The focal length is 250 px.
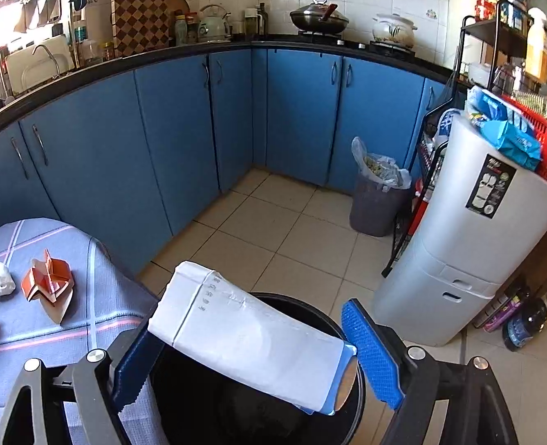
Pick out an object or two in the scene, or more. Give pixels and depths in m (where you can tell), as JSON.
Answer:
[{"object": "table", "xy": [52, 326], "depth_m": 0.151}, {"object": "black bin", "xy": [256, 441]}, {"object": "white carton", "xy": [252, 342], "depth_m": 0.085}, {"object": "orange torn box", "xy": [48, 285], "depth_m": 0.159}]

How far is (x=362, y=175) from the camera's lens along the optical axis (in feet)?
3.30

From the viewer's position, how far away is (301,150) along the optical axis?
1311mm

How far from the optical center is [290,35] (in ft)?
4.39

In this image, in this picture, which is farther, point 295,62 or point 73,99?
point 295,62

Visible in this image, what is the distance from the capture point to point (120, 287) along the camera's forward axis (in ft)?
0.65

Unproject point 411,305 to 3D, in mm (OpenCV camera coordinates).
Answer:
(437, 250, 668)

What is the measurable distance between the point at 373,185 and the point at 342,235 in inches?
11.41

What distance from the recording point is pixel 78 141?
0.49 meters

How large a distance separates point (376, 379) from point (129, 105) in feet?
2.67

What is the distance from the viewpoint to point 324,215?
1253 mm

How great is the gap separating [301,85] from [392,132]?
0.48 metres

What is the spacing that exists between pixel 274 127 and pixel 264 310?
4.333 feet

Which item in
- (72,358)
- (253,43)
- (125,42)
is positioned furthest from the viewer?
(253,43)

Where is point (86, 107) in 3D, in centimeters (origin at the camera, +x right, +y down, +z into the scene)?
(-47.9, -31.3, 47.2)

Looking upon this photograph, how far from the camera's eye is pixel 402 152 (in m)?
1.07

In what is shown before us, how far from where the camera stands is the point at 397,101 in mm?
934

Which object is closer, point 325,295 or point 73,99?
point 73,99
